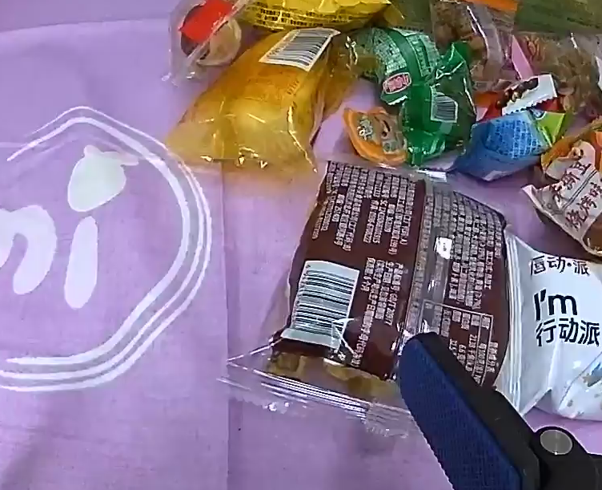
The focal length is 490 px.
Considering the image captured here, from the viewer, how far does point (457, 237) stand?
18.0cm

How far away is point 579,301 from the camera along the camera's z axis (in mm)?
167

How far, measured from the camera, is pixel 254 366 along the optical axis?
0.150m

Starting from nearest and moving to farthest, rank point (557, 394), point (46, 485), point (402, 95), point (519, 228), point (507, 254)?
1. point (46, 485)
2. point (557, 394)
3. point (507, 254)
4. point (519, 228)
5. point (402, 95)

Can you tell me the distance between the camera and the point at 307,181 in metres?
0.200

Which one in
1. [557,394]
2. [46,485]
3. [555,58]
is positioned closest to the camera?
[46,485]

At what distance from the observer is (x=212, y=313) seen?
0.514ft

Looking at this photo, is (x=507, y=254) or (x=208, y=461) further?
(x=507, y=254)

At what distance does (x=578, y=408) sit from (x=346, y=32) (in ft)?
0.659

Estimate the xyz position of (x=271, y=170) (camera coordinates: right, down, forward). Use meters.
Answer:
(-0.012, -0.030, 0.200)

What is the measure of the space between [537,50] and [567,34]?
0.034 m

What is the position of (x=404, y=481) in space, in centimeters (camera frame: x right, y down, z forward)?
(3.4, 7.1, 13.6)

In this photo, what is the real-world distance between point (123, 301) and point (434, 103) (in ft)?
0.530

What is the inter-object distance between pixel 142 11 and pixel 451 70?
0.618 feet

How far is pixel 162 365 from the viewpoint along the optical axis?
14.4 centimetres

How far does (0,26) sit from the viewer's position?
258 mm

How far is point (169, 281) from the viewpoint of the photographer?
0.162 m

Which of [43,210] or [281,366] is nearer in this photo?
[281,366]

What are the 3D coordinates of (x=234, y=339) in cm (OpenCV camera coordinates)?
(-2.0, 3.0, 15.3)

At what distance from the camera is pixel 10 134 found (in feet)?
0.647

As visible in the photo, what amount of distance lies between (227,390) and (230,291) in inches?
1.35

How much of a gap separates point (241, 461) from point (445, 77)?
18.9cm

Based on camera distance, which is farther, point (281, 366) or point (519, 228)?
point (519, 228)
